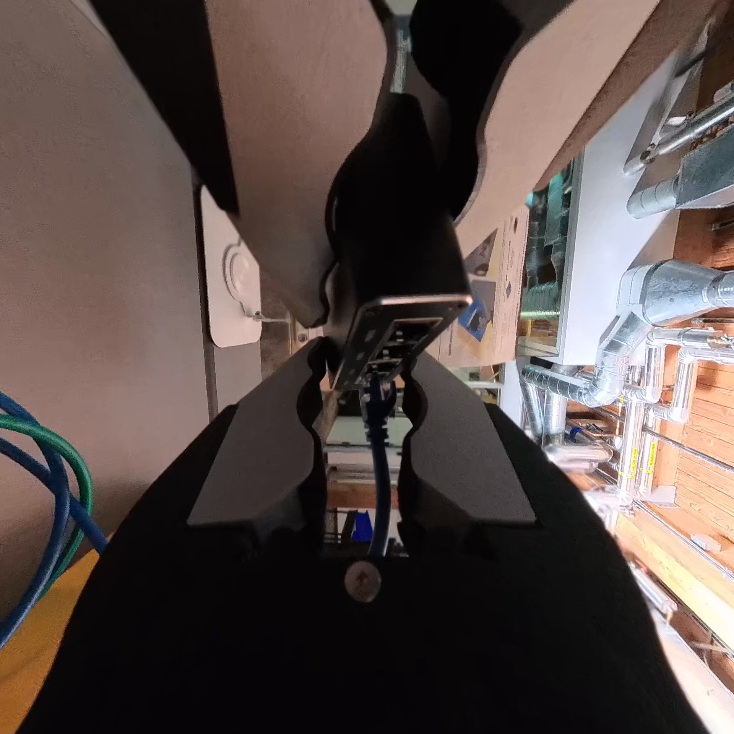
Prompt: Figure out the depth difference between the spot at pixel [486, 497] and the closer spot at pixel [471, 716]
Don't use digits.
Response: thirty millimetres

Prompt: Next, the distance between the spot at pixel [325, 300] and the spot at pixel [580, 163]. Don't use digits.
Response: three thousand two hundred fifty-three millimetres

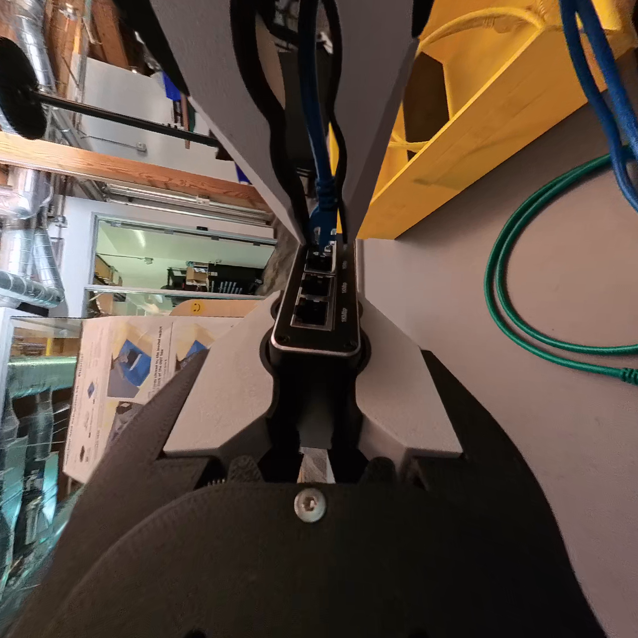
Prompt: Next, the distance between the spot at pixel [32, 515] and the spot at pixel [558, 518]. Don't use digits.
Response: four thousand seven hundred sixty-three millimetres

